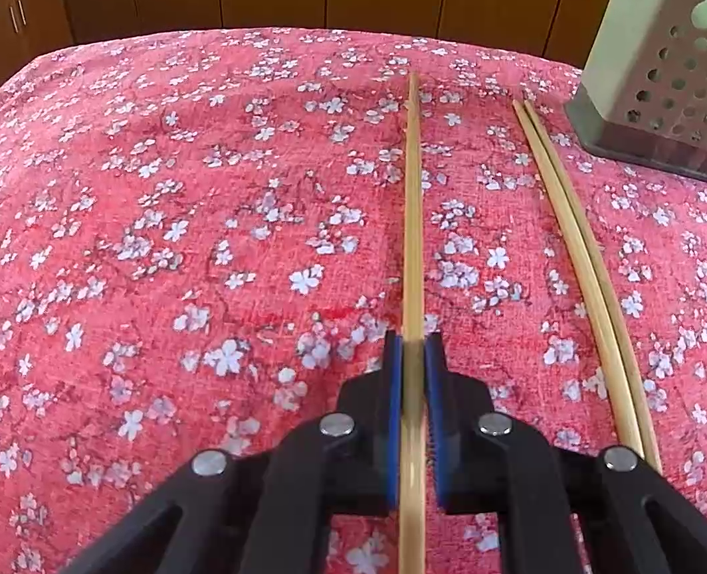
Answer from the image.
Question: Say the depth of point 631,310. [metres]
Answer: 0.140m.

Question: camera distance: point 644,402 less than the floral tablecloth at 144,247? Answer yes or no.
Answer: Yes.

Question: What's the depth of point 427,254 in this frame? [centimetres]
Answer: 15.4cm.

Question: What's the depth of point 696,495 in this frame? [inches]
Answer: 3.7in.

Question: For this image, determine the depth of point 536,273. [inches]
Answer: 5.9in.

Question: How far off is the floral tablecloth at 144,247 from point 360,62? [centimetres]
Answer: 18.2cm.

